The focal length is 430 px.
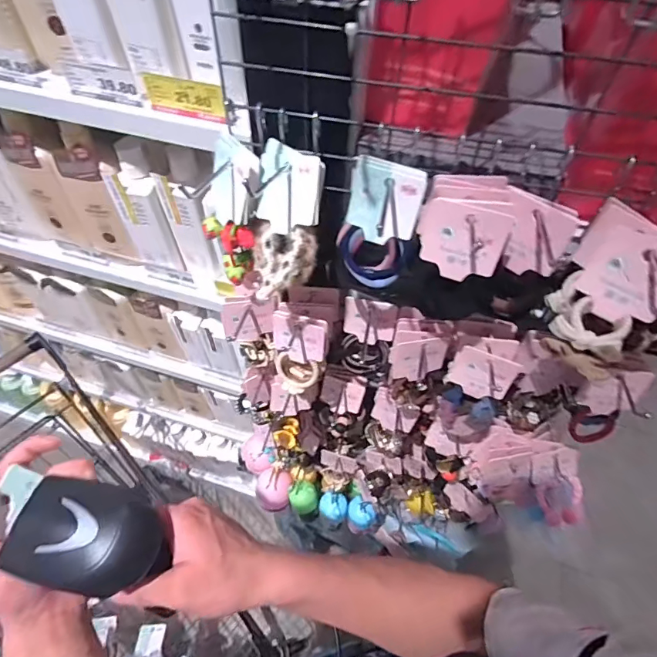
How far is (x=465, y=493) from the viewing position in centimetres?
62.3

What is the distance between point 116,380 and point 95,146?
0.756 m

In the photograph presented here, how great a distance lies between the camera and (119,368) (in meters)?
1.112

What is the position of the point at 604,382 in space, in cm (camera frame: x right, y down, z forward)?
(26.4, 5.2, 41.3)

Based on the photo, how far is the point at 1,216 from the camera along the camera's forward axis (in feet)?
2.424

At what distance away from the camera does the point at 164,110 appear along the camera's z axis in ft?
1.543

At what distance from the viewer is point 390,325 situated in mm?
453

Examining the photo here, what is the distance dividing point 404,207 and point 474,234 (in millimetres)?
61

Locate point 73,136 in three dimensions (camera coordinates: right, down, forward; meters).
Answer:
(-0.339, -0.256, 0.574)

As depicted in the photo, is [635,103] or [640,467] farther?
[640,467]

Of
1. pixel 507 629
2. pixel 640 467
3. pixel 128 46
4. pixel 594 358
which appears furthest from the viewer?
pixel 640 467

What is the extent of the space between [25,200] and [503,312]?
2.394 ft

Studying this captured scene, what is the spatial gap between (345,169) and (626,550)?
1.947 metres

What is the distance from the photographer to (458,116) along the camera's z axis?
351 mm

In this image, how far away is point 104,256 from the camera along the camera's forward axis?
72.2 centimetres

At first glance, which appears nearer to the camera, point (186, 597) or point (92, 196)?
point (186, 597)

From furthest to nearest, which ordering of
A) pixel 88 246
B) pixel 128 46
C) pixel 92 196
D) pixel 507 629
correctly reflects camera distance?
pixel 88 246, pixel 92 196, pixel 128 46, pixel 507 629

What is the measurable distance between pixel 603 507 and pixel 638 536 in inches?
5.35

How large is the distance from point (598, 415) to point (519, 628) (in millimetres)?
213

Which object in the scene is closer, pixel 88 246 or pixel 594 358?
pixel 594 358

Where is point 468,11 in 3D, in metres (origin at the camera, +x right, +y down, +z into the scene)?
(0.098, -0.221, 0.301)

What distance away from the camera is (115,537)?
299mm

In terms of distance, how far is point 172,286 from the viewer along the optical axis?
2.380 ft
